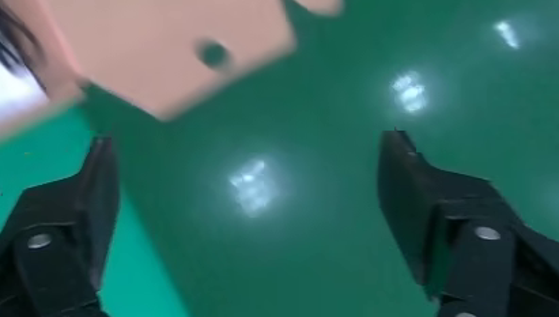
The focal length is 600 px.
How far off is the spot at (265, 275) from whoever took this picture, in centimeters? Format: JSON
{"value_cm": 46.8}
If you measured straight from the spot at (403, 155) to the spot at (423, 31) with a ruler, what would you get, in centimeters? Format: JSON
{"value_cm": 56.3}
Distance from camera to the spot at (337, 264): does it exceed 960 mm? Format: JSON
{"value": false}
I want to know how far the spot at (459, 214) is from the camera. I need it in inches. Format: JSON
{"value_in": 4.8}
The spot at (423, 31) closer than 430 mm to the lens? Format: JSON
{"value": false}
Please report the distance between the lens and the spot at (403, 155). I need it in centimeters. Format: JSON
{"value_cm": 14.6}
